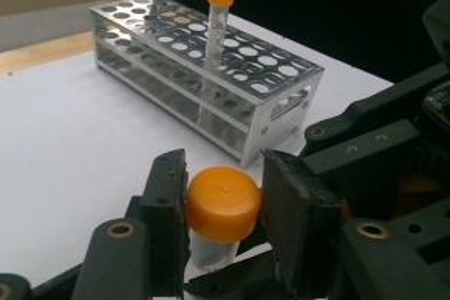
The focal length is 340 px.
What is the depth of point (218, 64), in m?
0.300
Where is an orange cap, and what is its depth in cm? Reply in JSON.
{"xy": [223, 204], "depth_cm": 9.7}
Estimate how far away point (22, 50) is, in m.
0.481
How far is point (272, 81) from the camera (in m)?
0.289
